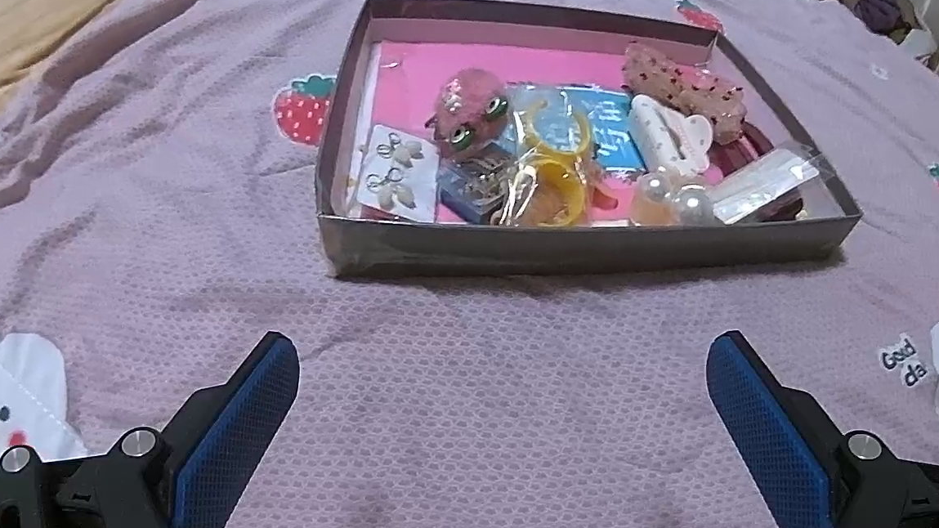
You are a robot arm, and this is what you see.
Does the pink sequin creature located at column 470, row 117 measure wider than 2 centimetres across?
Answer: Yes.
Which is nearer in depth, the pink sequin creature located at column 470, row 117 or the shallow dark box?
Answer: The shallow dark box.
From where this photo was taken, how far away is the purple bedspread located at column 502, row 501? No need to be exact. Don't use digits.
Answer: Sixteen centimetres.
